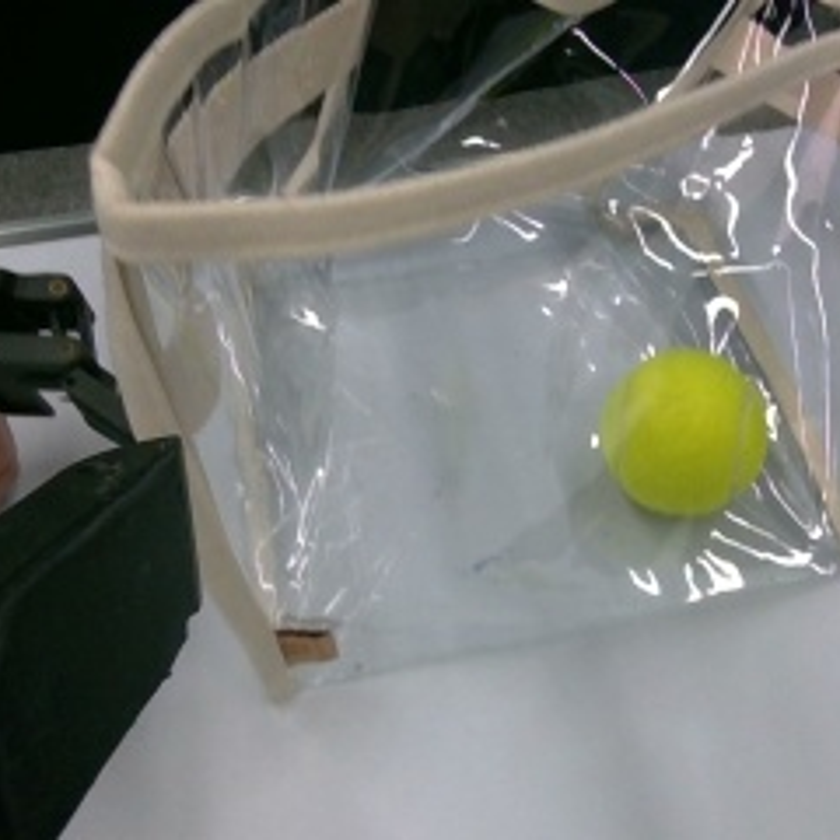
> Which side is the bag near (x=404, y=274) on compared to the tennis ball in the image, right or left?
Left
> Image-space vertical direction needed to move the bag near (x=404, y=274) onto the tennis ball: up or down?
Down
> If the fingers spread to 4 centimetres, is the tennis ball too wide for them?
Yep
